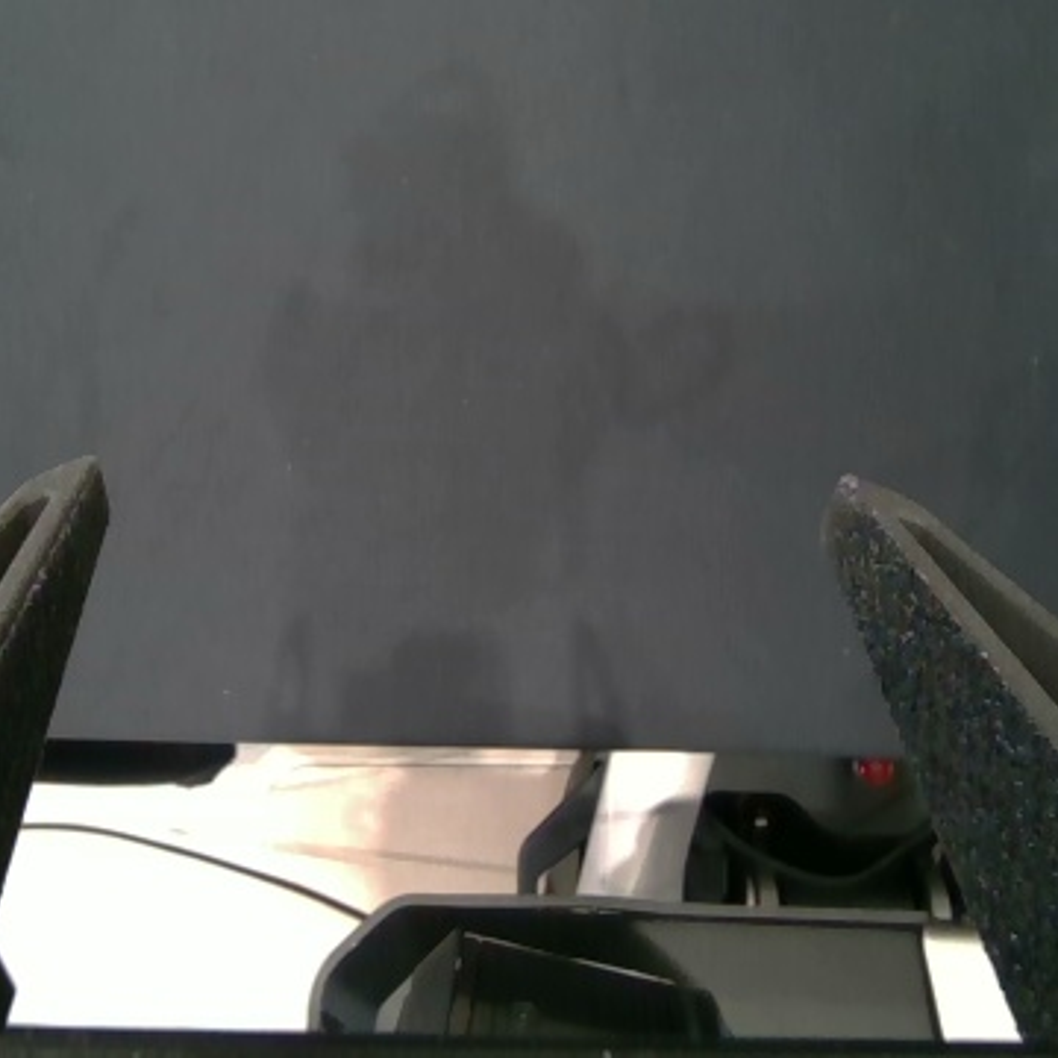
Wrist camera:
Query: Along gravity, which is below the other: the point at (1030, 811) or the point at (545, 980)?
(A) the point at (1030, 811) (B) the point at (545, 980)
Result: (B)
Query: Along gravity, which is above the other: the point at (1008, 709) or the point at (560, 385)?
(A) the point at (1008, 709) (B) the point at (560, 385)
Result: (A)
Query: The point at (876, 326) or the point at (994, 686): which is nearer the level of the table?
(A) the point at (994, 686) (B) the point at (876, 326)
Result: (B)
